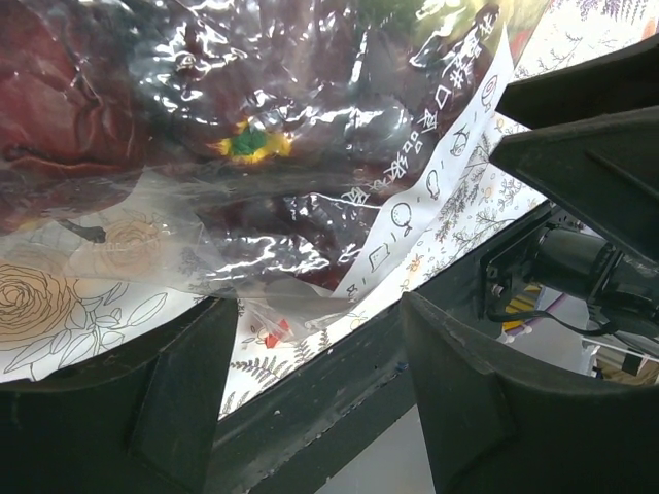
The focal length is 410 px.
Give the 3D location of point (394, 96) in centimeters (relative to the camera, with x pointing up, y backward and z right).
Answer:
(4.2, -11.0, 2.0)

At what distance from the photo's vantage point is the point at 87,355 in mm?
168

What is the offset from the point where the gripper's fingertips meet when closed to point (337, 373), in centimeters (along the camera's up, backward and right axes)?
(-6.7, -13.1, 1.2)

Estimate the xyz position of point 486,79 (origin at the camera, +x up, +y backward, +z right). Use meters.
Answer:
(0.055, -0.129, 0.053)

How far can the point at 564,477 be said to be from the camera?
5.5 cm

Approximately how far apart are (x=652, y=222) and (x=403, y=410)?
0.814ft

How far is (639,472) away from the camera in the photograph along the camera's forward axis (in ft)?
0.14

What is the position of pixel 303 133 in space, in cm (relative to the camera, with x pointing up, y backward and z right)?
(3.0, -10.1, -0.5)

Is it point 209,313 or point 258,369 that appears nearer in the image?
point 209,313

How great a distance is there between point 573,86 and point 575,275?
21.6 centimetres

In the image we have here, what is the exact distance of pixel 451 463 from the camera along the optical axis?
0.09m

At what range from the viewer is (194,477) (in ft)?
0.34

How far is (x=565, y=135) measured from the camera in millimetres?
161

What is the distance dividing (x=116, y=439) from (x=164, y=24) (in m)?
0.08

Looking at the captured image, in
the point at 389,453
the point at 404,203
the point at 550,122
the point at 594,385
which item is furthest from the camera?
the point at 389,453

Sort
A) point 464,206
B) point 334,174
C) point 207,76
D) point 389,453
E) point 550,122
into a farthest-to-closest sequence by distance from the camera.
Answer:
point 389,453 > point 464,206 > point 550,122 > point 334,174 > point 207,76

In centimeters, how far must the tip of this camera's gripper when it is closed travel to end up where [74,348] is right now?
10.3

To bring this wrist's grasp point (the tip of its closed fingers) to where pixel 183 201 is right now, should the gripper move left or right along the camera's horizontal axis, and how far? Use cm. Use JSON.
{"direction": "left", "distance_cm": 3.6}

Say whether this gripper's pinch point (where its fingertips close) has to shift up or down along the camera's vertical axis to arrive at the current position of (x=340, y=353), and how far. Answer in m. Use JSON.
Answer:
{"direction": "down", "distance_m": 0.052}

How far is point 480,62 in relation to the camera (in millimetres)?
122

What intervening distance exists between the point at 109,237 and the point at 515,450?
0.15 meters

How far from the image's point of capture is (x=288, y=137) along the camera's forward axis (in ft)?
0.33

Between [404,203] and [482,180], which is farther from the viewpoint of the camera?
[482,180]

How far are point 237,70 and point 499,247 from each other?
0.34 meters

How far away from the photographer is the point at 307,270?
126 mm

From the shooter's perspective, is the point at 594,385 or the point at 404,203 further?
the point at 404,203

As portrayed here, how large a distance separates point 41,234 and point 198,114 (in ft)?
0.32
